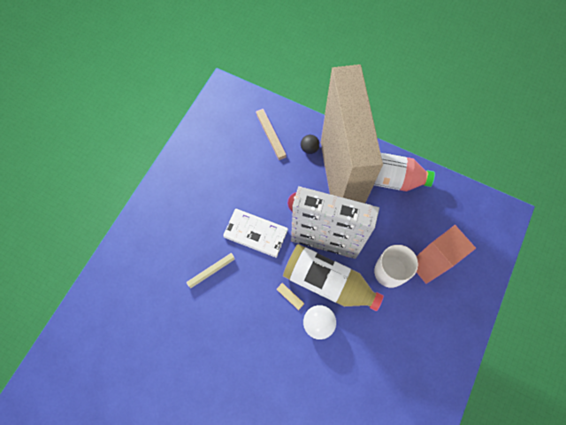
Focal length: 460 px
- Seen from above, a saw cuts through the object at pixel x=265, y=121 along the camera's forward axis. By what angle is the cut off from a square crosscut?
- About 66°.
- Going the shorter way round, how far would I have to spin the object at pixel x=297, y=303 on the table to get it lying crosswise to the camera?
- About 43°.
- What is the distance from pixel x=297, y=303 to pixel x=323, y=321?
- About 7.5 centimetres.
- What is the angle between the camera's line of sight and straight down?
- About 20°.
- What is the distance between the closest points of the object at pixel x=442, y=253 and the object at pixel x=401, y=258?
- About 0.9 centimetres.
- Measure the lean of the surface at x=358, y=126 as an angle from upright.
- About 90°.
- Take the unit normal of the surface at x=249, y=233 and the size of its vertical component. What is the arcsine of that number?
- About 90°.
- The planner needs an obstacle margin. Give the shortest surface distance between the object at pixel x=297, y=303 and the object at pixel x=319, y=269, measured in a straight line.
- About 1.5 centimetres.
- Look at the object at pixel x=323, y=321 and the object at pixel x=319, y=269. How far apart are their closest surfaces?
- About 1.6 centimetres.
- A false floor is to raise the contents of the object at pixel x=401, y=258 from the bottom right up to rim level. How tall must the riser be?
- About 6.8 centimetres.
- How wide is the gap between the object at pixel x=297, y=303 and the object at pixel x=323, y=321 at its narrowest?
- About 2.0 centimetres.
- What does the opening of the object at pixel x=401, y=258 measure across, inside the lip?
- About 6.1 centimetres.
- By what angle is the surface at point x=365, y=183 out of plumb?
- About 0°.
